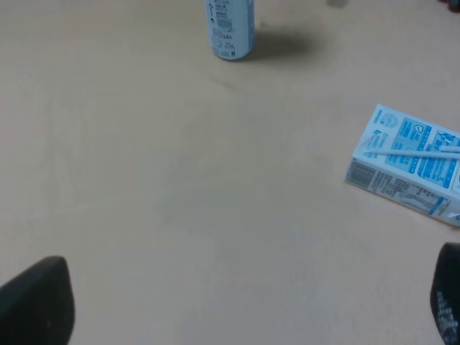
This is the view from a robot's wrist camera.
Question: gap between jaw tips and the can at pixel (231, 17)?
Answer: About 35.2 cm

